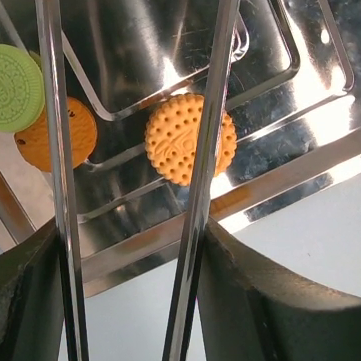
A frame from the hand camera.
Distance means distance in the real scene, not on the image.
Operator: what is distance between pixel (88,11) and pixel (10,245)
Robot: Approximately 13.5 centimeters.
Operator: distance from camera to pixel (329,195)?
Robot: Approximately 23.9 centimeters.
Operator: From this vantage point, how far off is pixel (81,115)?
Robot: Approximately 20.3 centimeters.
Operator: How much distance lies between pixel (254,121) and pixel (329,195), point to point?
Robot: Approximately 6.5 centimeters.
